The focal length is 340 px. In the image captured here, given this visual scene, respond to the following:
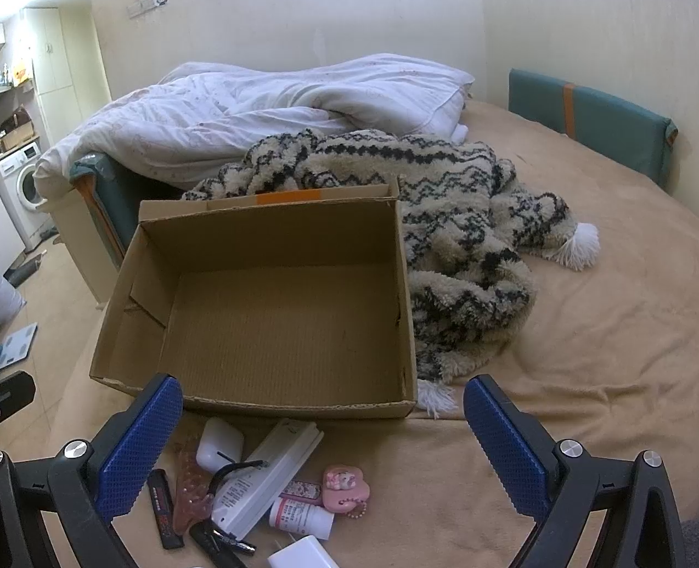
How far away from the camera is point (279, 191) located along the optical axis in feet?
1.677

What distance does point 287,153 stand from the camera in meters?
0.537

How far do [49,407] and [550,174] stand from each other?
1.730 m

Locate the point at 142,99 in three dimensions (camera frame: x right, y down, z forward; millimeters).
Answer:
(-544, -496, 679)

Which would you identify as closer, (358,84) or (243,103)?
(358,84)

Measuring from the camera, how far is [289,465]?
9.64 inches

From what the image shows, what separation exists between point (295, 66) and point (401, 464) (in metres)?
1.748

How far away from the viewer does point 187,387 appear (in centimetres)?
32.5

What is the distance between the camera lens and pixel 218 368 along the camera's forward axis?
1.111 ft

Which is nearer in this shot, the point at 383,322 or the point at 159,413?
the point at 159,413

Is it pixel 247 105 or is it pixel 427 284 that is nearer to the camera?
pixel 427 284

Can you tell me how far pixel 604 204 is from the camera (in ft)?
1.917

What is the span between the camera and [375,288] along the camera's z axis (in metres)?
0.376

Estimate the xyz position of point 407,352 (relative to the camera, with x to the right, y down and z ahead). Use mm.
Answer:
(45, 52, 255)

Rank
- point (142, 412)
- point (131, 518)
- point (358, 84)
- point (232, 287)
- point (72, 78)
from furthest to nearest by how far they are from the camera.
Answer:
point (72, 78), point (358, 84), point (232, 287), point (131, 518), point (142, 412)

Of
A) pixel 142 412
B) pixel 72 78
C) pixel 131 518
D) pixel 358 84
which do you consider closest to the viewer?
pixel 142 412

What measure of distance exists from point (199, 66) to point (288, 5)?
54.2 cm

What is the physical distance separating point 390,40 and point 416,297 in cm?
167.0

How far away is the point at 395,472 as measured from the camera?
25.3 cm

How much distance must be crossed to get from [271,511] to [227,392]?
145 millimetres

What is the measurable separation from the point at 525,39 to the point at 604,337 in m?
1.587

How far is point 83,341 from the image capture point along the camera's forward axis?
3.375 feet

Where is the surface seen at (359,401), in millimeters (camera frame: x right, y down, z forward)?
(10, 112, 310)
